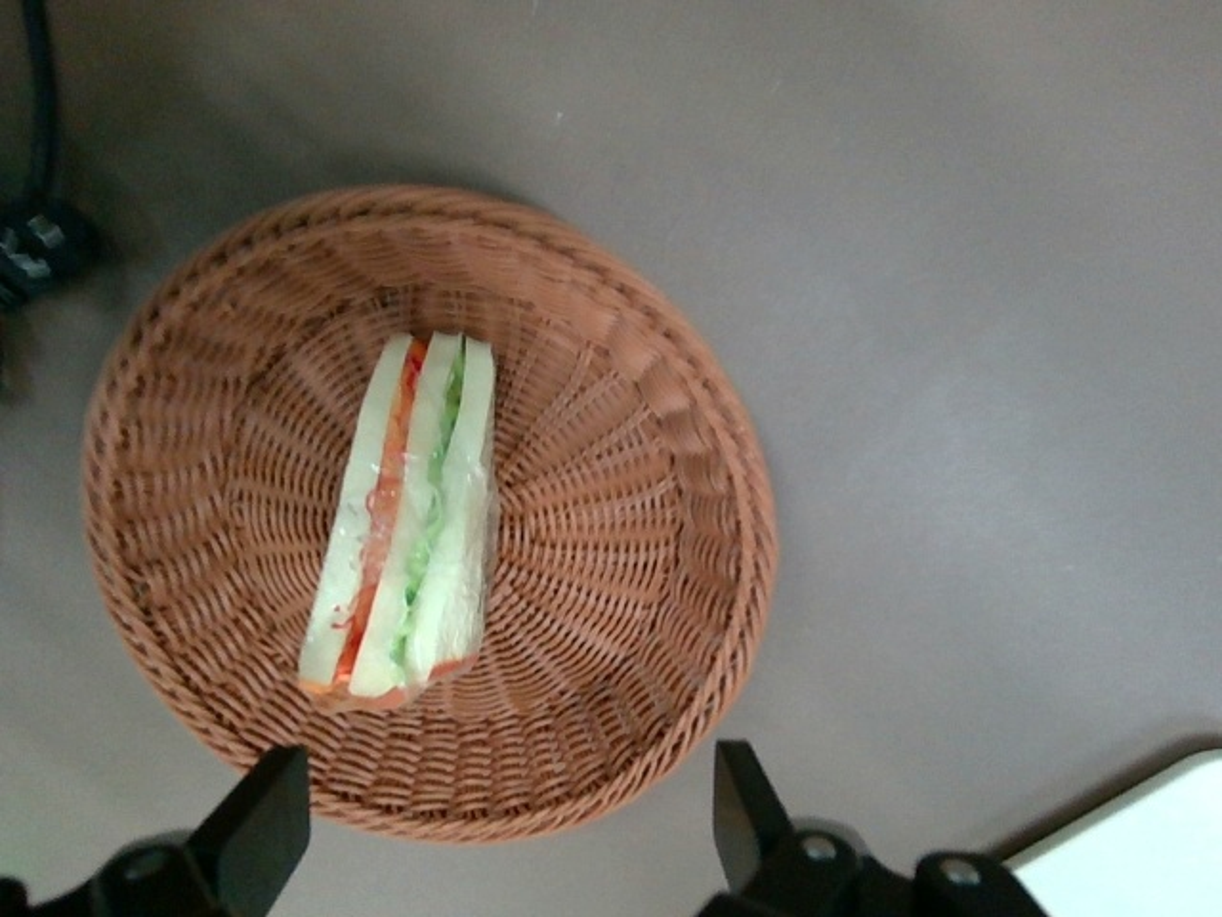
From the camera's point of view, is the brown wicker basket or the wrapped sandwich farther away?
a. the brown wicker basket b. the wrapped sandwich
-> a
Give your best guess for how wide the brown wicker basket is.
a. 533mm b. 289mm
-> b
